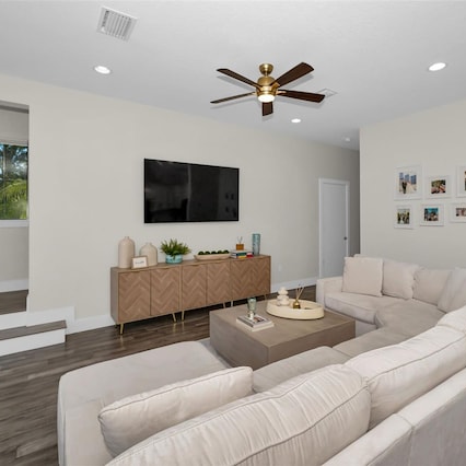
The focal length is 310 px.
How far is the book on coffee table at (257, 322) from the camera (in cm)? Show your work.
Edges: (240, 323), (272, 321)
Actual size ≈ 25.5 cm
Size in pixels = √((272 - 240)² + (323 - 321)²) = 32 px
Distance = focal length · actual size / size in pixels = 310 · 25.5 / 32 = 247.0 cm
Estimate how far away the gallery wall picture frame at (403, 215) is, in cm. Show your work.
Edges: (404, 204), (404, 228)
Actual size ≈ 35.0 cm
Size in pixels = 228 - 204 = 24 px
Distance = focal length · actual size / size in pixels = 310 · 35.0 / 24 = 452.1 cm
